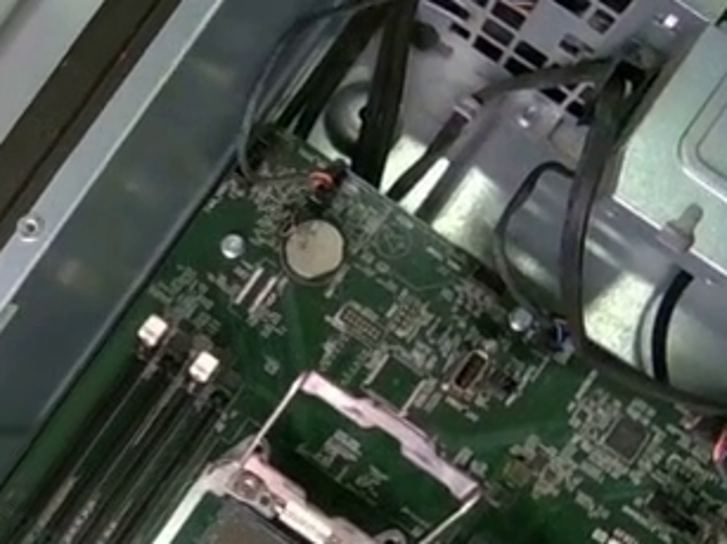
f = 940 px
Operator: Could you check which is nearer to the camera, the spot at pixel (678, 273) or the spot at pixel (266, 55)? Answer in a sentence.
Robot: In the depth comparison of the spot at pixel (678, 273) and the spot at pixel (266, 55), the closer one is the spot at pixel (266, 55).
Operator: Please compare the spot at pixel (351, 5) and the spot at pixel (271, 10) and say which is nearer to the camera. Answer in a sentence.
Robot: Checking the spot at pixel (351, 5) against the spot at pixel (271, 10), the one with less depth is the spot at pixel (271, 10).
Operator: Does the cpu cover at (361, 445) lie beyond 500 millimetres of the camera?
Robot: no
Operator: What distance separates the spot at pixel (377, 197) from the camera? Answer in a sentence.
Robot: Relative to the camera, the spot at pixel (377, 197) sits at a depth of 331 millimetres.
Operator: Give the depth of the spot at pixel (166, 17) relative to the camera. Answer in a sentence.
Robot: Looking through the camera, the spot at pixel (166, 17) is about 179 millimetres away.
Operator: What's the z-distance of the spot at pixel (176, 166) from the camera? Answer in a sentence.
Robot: The depth of the spot at pixel (176, 166) is 268 millimetres.
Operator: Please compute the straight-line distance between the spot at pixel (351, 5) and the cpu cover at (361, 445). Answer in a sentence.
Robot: Going straight from the spot at pixel (351, 5) to the cpu cover at (361, 445) covers 144 millimetres.
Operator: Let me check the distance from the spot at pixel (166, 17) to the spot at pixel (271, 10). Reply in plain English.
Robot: Straight-line distance, the spot at pixel (166, 17) to the spot at pixel (271, 10): 82 millimetres.
